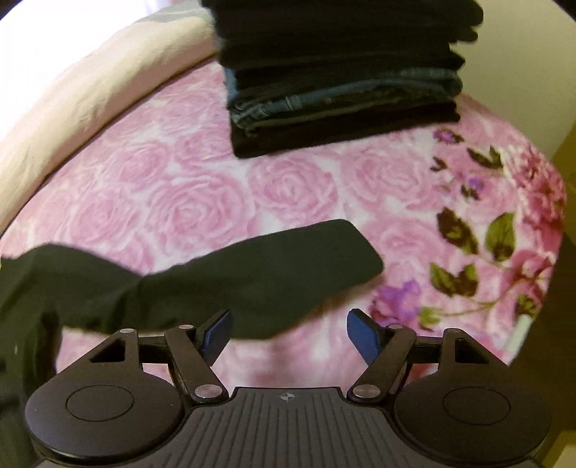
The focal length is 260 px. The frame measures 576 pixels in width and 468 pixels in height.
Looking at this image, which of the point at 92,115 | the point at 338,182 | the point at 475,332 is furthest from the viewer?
the point at 92,115

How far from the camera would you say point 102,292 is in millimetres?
282

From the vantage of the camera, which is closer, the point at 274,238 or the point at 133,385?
the point at 133,385

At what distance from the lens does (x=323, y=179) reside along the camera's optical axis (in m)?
0.32

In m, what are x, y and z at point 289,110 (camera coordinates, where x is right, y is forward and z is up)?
(0.016, 0.300, 0.170)

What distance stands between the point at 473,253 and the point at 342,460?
30.0 centimetres

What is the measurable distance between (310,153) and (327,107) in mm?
67

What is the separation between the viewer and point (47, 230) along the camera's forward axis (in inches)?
14.55

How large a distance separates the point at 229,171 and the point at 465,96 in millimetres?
494

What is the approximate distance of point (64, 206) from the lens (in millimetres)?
387

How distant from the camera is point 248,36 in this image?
21.9 centimetres

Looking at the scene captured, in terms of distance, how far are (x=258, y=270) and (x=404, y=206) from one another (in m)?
0.18

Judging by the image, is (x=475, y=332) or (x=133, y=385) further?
(x=475, y=332)

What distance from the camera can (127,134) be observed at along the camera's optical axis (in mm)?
440

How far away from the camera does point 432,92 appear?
11.92 inches

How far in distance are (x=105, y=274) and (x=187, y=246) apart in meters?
0.12

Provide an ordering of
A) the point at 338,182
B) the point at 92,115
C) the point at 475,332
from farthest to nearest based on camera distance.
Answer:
the point at 92,115, the point at 338,182, the point at 475,332

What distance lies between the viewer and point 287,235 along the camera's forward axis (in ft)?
0.91

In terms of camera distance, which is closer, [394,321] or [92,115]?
[394,321]

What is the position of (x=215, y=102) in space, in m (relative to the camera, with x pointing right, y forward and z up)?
(-0.114, 0.434, 0.271)

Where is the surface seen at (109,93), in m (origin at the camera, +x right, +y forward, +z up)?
(-0.350, 0.413, 0.327)

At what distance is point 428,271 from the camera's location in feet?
0.82

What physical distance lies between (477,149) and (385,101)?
0.565ft
